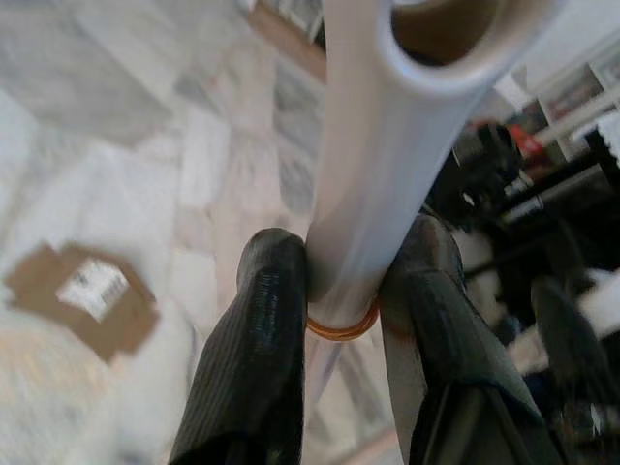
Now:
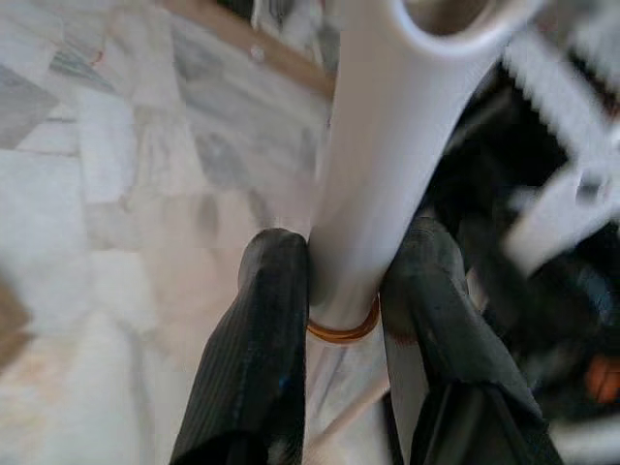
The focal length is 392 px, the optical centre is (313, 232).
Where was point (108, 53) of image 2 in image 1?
[221, 81]
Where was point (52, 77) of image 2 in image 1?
[173, 95]
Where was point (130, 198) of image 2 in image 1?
[214, 207]
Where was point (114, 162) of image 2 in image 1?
[208, 174]
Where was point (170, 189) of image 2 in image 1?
[249, 205]
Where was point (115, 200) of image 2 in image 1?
[202, 206]
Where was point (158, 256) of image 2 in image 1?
[228, 263]
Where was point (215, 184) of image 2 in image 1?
[290, 208]
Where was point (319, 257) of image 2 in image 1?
on the gripper
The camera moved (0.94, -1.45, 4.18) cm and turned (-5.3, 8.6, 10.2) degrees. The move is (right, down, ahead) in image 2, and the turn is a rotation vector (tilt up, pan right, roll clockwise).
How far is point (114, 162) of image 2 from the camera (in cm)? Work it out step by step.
Same point in image 1: (208, 174)
Lens distortion: small
With the camera's turn undone = (208, 174) rotated by (5.3, -8.6, -10.2) degrees = (127, 159)
Disparity in x = 127 - 114 = 13 px
Pixels from centre = 127 - 313 = -186 px
Depth = (focal length × move right - pixels from centre × move ahead) / disparity = (392 × 0.94 - (-186) × 4.18) / 13 = (368.48 - (-777.48)) / 13 = 1145.96 / 13 = 88.2 cm
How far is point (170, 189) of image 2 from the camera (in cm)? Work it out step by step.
Same point in image 1: (249, 205)
Lens distortion: small
With the camera's turn undone = (249, 205) rotated by (5.3, -8.6, -10.2) degrees = (179, 184)
Disparity in x = 179 - 170 = 9 px, too small to triangulate
Depth ≈ 92.1 cm
